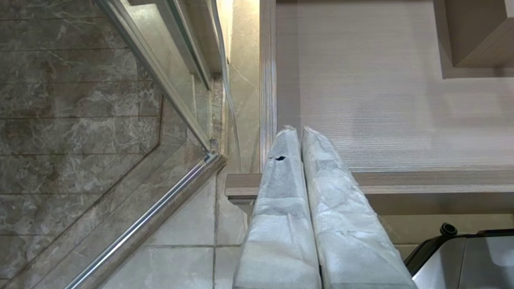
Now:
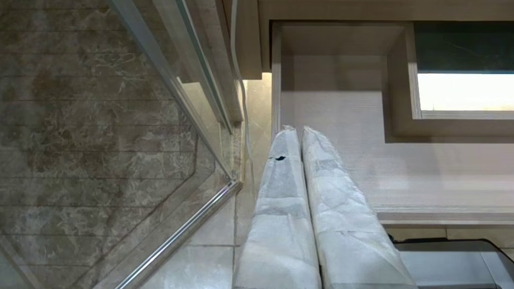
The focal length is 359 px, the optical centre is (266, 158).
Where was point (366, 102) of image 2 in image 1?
[411, 19]
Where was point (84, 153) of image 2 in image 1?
[7, 121]
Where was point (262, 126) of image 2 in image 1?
[252, 81]
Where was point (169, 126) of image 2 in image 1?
[124, 82]
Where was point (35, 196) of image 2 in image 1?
out of view
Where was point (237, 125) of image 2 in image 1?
[217, 78]
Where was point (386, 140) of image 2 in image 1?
[444, 74]
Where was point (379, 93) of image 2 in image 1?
[429, 4]
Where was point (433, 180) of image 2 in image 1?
out of view
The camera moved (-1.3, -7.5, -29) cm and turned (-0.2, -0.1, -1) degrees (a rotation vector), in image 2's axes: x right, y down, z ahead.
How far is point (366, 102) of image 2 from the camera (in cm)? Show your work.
Match in image 1: (411, 19)
Lens distortion: small
Without the rotation = (411, 19) rotated by (0.2, 0.1, 1) degrees = (414, 20)
Disparity in y = 20 - 102 = -82 px
Pixels from centre = 20 - 158 = -138 px
Depth = (focal length * move down - pixels from centre * move ahead) / disparity = (359 * (-7.5) - (-138) * (-29)) / (-82) = (-2692.5 - 4002) / (-82) = -6694.5 / (-82) = 81.6 cm
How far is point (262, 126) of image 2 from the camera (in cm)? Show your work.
Match in image 1: (252, 81)
Lens distortion: small
Without the rotation = (252, 81) rotated by (0.2, 0.1, 1) degrees = (254, 79)
Disparity in y = 79 - 126 = -47 px
Pixels from centre = 79 - 158 = -79 px
Depth = (focal length * move down - pixels from centre * move ahead) / disparity = (359 * (-7.5) - (-79) * (-29)) / (-47) = (-2692.5 - 2291) / (-47) = -4983.5 / (-47) = 106.0 cm
